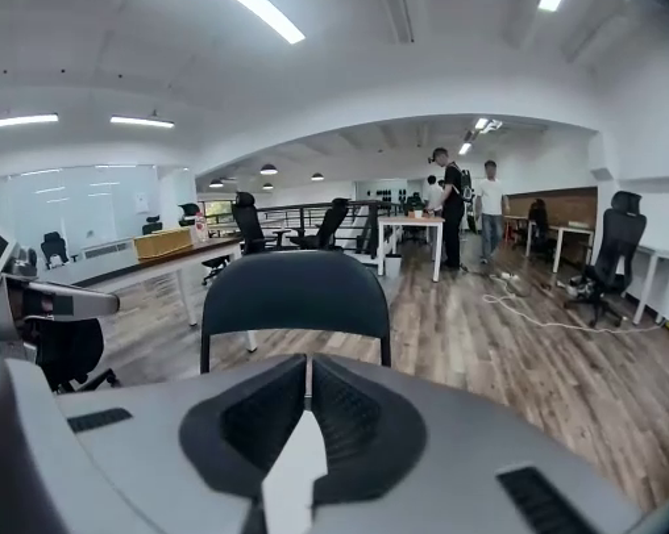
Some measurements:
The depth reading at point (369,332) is forty-three centimetres.
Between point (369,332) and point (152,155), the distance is five hundred seventy-nine centimetres.
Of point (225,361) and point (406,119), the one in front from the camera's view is point (225,361).
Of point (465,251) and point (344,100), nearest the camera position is point (344,100).
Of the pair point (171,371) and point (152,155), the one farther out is point (152,155).
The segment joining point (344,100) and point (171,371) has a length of three hundred sixty-seven centimetres.
